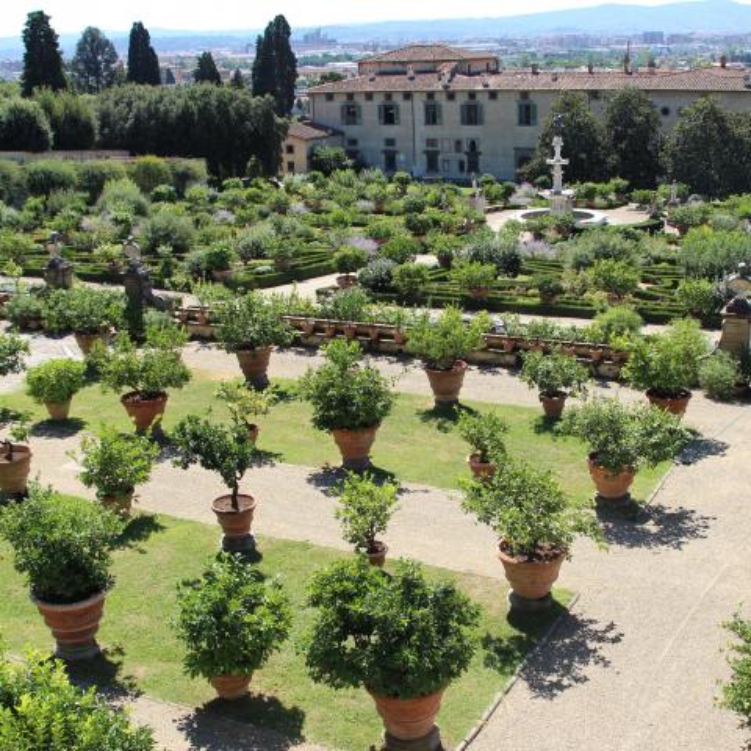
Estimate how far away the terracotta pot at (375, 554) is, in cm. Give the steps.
Edge pixels: (377, 540), (377, 567)
Real span ≈ 32.9 cm
Span in the image = 567 − 540 = 27 px
Focal length ≈ 1050 px
Distance from the camera = focal length × real span / span in the image = 1050 × 32.9 / 27 = 1279.4 cm
